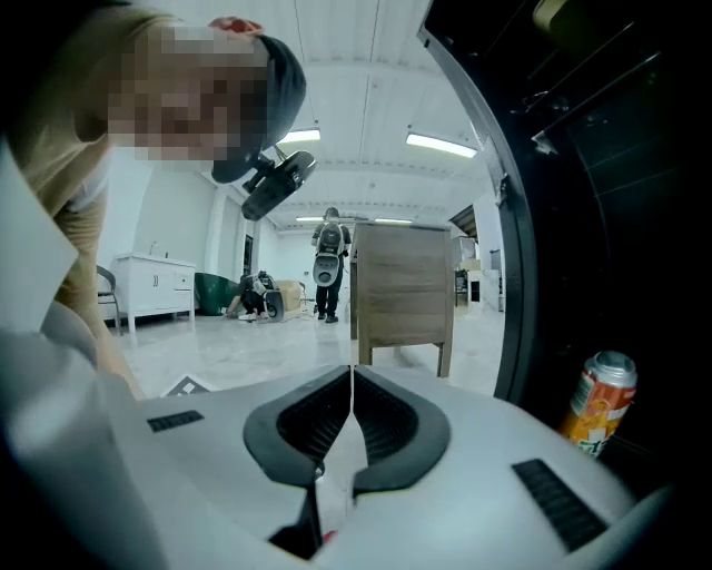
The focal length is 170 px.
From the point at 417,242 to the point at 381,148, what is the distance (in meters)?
2.800

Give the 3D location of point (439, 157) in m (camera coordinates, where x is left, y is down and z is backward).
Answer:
(-1.582, -2.339, -2.527)

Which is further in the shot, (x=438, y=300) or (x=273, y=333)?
(x=273, y=333)

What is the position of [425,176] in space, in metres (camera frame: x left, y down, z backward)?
(-1.418, -2.146, -2.936)

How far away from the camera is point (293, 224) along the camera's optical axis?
5.175 m

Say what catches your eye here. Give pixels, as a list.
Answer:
- can (597, 402)
- fridge (622, 166)

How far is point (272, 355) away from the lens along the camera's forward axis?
1.008 m

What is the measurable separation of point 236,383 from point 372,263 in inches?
33.19

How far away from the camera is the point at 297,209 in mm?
4464

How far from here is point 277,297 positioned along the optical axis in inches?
84.65

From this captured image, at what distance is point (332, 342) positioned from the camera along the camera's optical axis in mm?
1365

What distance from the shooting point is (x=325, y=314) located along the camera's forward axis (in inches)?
91.43

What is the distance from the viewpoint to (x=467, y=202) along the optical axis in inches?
151.18

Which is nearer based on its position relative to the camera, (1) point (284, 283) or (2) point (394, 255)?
(2) point (394, 255)

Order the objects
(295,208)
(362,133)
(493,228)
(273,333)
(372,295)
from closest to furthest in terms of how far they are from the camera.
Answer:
(372,295), (273,333), (362,133), (493,228), (295,208)

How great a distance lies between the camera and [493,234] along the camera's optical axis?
3140 millimetres

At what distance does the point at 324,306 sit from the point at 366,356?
168.8 cm

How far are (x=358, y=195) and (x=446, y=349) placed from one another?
14.007ft
